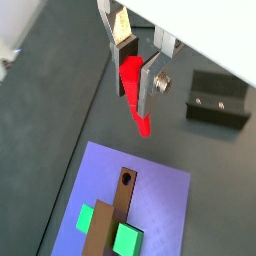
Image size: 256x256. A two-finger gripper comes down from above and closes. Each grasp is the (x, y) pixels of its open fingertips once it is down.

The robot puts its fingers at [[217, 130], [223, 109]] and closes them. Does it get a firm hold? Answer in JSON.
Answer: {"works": true}

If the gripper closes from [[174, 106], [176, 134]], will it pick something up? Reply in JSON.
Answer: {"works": false, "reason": "misses"}

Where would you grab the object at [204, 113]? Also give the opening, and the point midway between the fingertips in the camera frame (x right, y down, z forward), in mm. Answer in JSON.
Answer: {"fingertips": [[210, 103], [215, 132]], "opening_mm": 57, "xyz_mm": [199, -20, 351]}

